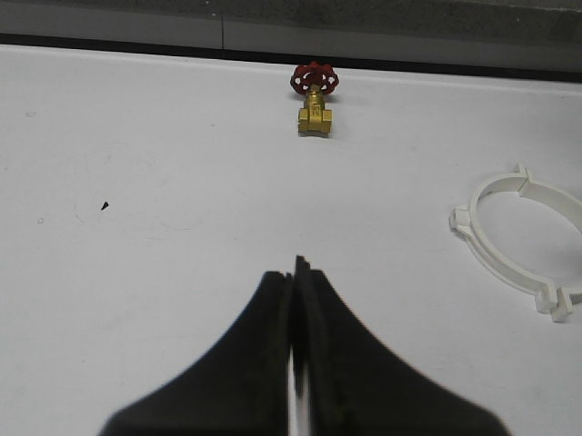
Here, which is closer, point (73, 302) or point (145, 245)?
point (73, 302)

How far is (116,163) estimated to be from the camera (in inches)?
16.78

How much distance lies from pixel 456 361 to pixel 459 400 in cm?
30.0

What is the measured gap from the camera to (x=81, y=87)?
1.604 ft

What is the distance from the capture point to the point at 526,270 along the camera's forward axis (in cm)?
38.8

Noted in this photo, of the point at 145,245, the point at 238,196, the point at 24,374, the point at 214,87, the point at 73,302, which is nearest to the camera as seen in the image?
the point at 24,374

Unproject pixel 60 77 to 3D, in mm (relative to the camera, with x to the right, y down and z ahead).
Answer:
(-255, -133, 495)

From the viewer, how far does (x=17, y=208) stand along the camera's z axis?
38.6 centimetres

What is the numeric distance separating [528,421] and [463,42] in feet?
1.30

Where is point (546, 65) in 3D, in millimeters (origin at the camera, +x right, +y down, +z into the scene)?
(310, -161, 546)

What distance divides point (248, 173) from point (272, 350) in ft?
1.18

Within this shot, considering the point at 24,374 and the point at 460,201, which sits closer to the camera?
the point at 24,374

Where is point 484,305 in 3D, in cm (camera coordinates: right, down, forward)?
(15.5, 8.7, 36.3)

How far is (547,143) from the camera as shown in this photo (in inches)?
19.24

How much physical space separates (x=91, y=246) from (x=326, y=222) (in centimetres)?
20.0

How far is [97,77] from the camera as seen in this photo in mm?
501

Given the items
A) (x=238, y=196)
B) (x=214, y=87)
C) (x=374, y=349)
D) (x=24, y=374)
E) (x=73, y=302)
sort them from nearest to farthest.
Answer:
1. (x=374, y=349)
2. (x=24, y=374)
3. (x=73, y=302)
4. (x=238, y=196)
5. (x=214, y=87)

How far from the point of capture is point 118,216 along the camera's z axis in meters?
0.39

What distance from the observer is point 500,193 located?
44.2cm

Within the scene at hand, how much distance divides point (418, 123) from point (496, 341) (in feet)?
0.80

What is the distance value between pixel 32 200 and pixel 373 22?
39.1 centimetres

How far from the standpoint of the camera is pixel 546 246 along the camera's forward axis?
0.41 meters

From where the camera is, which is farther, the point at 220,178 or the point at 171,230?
the point at 220,178
